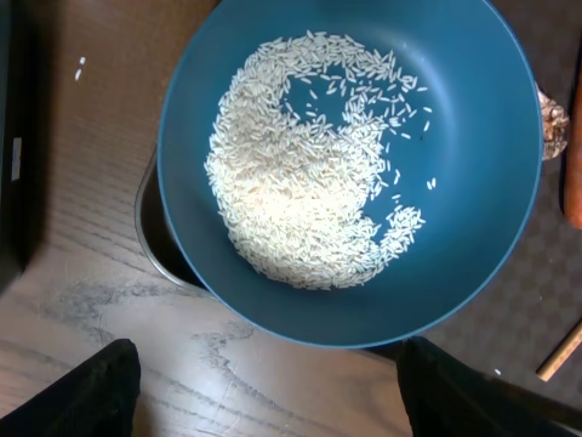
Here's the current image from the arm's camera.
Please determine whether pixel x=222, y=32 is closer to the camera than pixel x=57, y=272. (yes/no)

Yes

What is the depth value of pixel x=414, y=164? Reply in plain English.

The depth of pixel x=414, y=164 is 252 mm.

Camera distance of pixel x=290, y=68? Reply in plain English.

The z-distance from the camera to pixel x=290, y=68 is 227 mm.

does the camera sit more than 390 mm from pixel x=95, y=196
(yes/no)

No

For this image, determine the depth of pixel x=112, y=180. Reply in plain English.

The distance between the lens and pixel x=112, y=180 is 231 mm.

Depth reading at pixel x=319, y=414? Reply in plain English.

The depth of pixel x=319, y=414 is 283 mm.

